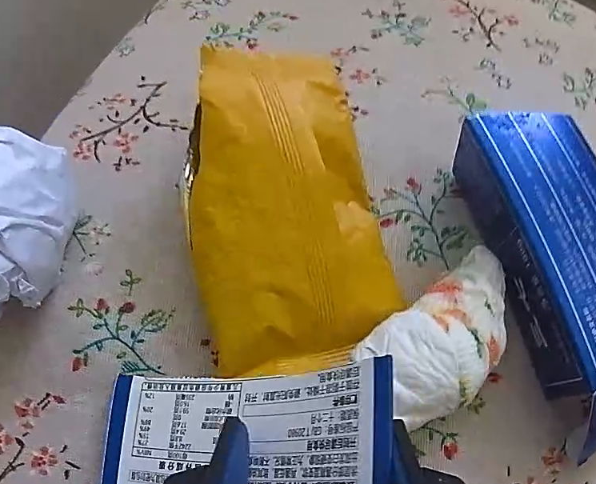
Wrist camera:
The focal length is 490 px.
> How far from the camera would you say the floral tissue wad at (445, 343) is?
14.8cm, roughly.
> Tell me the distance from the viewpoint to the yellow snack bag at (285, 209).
It's roughly 16.2cm from the lens.
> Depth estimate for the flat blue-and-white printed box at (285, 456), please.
About 10.9cm.
